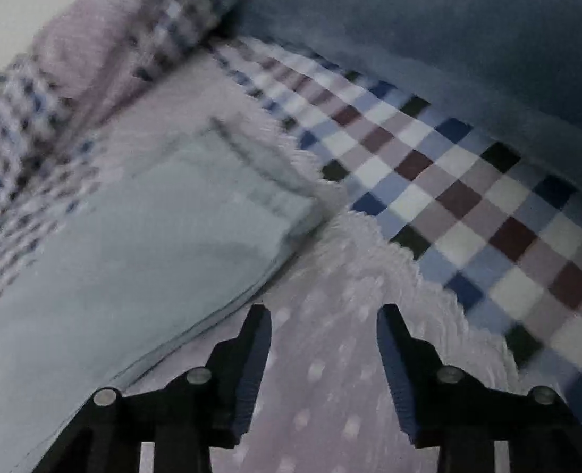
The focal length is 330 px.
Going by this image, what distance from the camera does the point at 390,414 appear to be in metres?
0.154

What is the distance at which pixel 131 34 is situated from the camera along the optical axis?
461 millimetres

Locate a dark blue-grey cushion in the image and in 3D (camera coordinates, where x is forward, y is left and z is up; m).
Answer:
[517, 46], at (0.136, -0.132, 0.114)

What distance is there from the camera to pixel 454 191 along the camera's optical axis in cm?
21.2

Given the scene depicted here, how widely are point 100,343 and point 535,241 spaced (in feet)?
1.134

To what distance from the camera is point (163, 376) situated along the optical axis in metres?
0.215

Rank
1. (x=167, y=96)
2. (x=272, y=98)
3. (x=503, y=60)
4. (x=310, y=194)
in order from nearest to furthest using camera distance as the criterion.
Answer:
(x=503, y=60) < (x=310, y=194) < (x=272, y=98) < (x=167, y=96)

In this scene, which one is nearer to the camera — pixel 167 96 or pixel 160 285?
pixel 160 285

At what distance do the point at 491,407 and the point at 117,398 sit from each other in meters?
0.094

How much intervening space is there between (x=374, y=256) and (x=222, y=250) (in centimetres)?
12.0

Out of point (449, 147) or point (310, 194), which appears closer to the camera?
point (449, 147)

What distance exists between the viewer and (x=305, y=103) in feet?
1.130

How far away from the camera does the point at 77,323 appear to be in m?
0.271

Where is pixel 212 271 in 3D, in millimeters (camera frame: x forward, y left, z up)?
(254, 62, -28)

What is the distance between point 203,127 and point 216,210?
15.6 centimetres

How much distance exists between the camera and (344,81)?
0.336 meters

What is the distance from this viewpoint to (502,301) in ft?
0.516

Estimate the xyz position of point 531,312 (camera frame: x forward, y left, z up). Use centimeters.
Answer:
(14.3, -13.1, -4.4)
